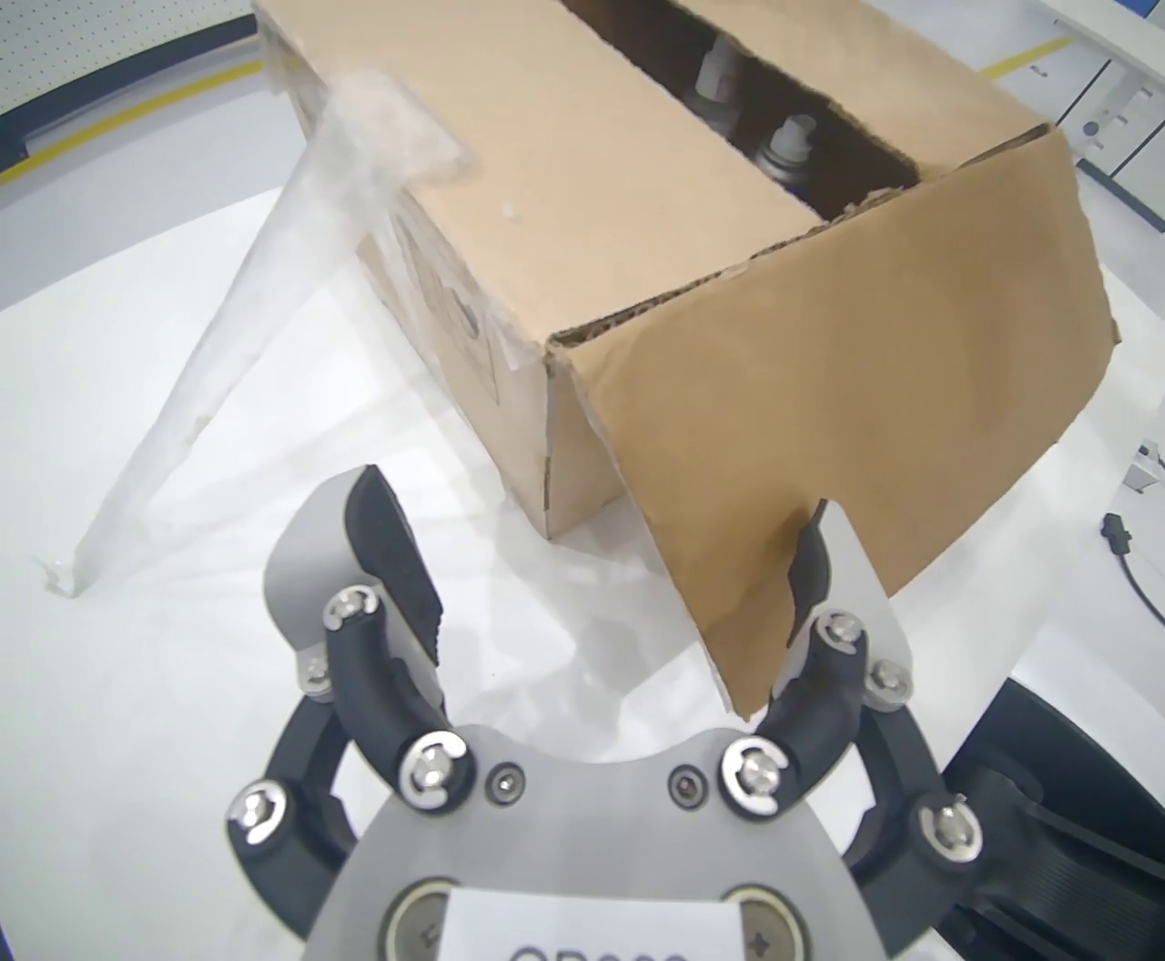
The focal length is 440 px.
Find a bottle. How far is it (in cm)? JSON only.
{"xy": [783, 158], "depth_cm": 23.9}
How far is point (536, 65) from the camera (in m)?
0.152
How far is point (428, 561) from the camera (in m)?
0.234
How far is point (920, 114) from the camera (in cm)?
17.9
